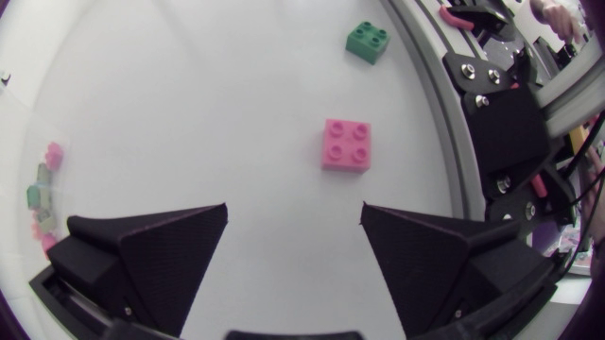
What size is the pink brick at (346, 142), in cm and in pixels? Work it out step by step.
True size ≈ 3.3 cm
Opposite edges: (344, 170), (349, 121)
Apparent size = √((349 − 344)² + (170 − 121)²) = 49 px
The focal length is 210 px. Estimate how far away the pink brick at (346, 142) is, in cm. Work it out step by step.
Depth = focal length × true size ÷ apparent size = 210 × 3.3 ÷ 49 = 14.1 cm
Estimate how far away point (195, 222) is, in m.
0.074
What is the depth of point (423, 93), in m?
0.166
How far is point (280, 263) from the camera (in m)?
0.136
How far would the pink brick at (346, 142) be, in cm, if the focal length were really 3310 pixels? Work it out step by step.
Depth = focal length × true size ÷ apparent size = 3310 × 3.3 ÷ 49 = 222.9 cm
